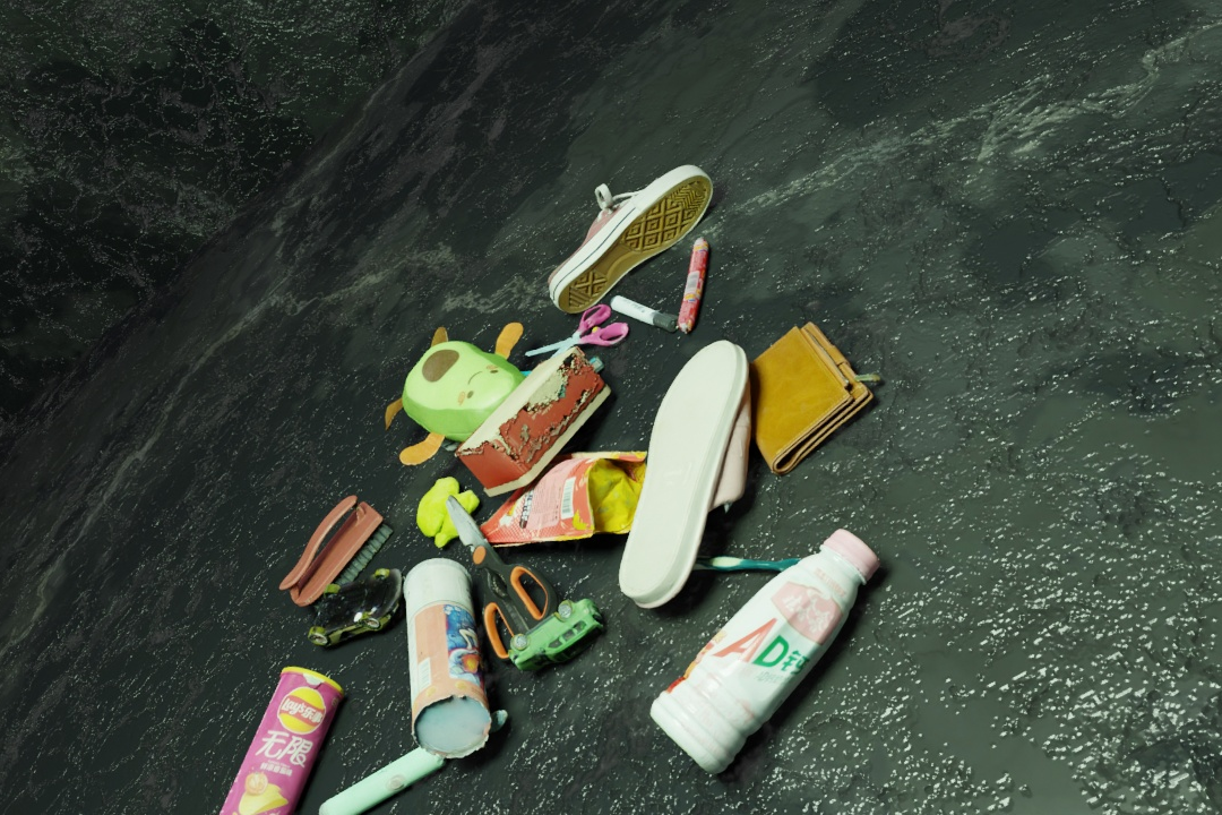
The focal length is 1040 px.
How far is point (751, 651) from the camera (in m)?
0.72
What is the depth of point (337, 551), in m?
1.23
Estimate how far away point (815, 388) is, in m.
0.91
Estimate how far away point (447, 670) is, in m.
0.94
